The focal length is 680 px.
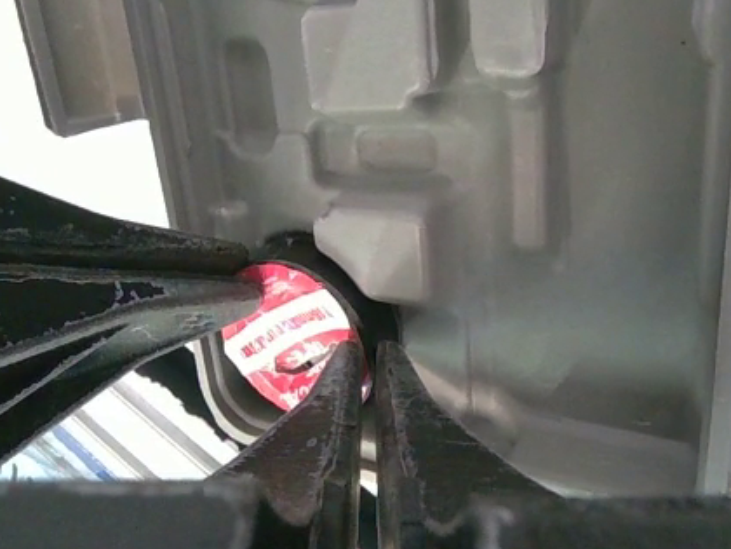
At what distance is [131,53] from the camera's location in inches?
5.91

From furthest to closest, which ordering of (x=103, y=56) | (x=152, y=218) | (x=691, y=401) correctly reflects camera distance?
(x=152, y=218) > (x=103, y=56) > (x=691, y=401)

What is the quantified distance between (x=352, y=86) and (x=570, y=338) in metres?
0.066

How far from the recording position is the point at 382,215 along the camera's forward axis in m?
0.140

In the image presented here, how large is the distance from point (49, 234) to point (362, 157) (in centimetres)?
6.6

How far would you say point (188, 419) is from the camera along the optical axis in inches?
8.84

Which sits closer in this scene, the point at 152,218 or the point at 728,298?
the point at 728,298

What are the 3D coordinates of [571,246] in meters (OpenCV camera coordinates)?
(0.040, -0.005, 0.130)

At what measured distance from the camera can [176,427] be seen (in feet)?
0.753

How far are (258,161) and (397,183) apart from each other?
0.037 meters

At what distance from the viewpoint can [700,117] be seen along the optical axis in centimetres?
11.1

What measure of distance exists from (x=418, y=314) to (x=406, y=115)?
0.045 m

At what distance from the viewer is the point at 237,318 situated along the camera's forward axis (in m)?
0.157

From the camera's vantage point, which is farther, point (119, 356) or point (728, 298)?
point (119, 356)

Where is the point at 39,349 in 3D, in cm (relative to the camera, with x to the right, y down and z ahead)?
(-5.1, 1.2, 10.6)

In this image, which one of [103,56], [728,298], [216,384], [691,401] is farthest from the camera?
[216,384]

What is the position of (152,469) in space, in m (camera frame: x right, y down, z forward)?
(-0.077, 0.071, 0.247)

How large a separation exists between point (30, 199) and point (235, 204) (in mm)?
58

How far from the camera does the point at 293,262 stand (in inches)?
5.90

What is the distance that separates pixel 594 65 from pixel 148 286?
0.294 ft

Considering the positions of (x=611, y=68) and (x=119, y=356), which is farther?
(x=119, y=356)

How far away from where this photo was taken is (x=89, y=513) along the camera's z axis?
0.034 m

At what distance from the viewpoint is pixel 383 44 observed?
0.407 ft
